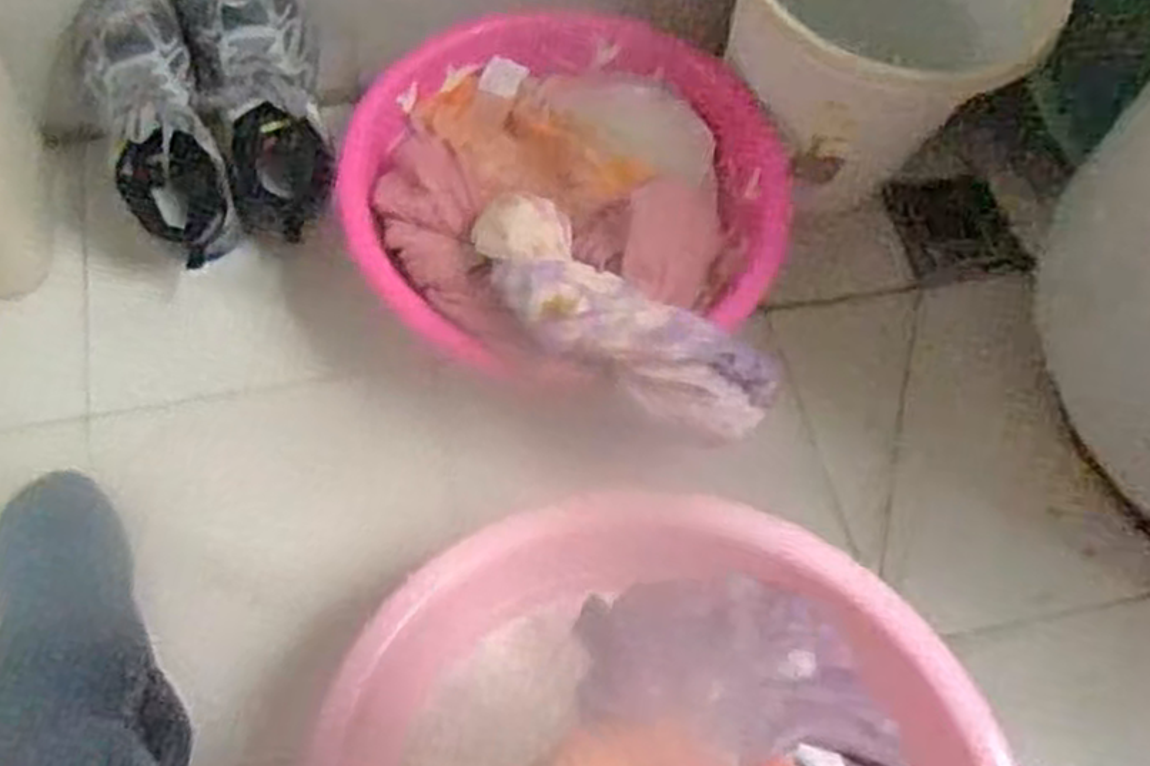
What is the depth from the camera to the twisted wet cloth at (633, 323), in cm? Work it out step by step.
Opposite edges: (477, 222), (761, 421)
Physical span across the line of sight: about 25.0 cm
Span in pixels = sqrt((761 - 477)^2 + (421 - 222)^2) = 347 px
Focal length: about 1080 px
Distance from the camera = focal length * physical span / span in pixels = 1080 * 25.0 / 347 = 77.8 cm
